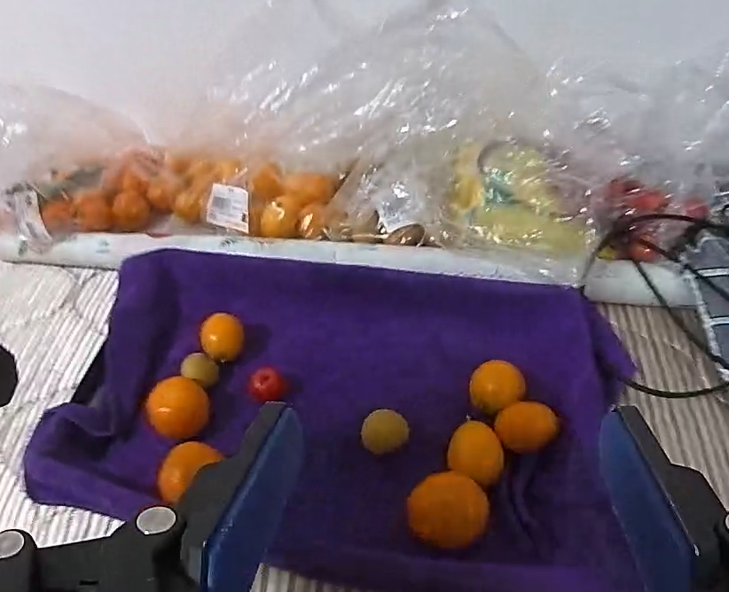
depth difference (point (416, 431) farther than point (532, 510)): 54 mm.
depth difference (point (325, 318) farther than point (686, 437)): 99 mm.
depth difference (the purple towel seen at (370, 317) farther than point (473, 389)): 68 mm.
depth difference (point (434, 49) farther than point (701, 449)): 129 mm.
